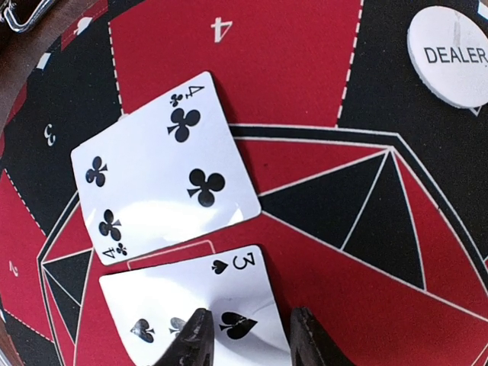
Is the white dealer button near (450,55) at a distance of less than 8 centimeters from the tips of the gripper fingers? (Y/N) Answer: N.
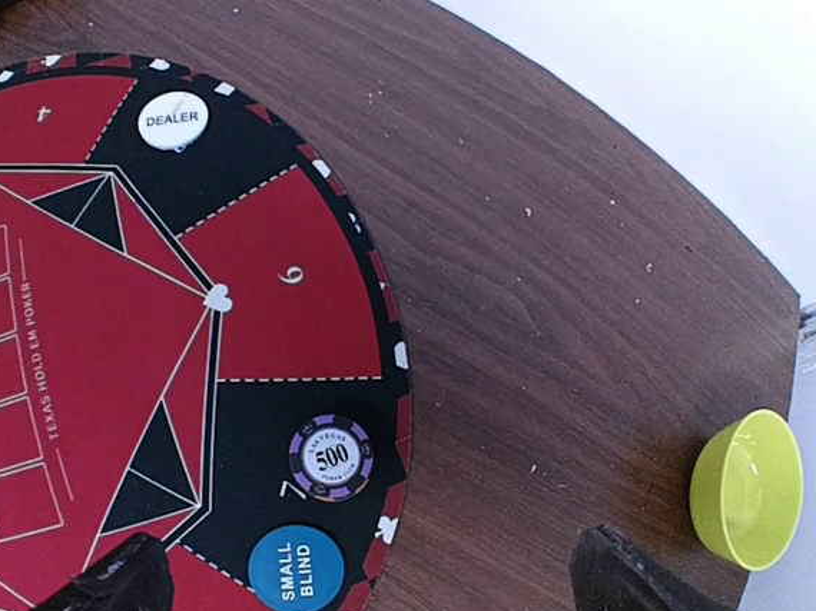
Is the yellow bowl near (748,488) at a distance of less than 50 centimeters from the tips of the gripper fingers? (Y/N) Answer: Y.
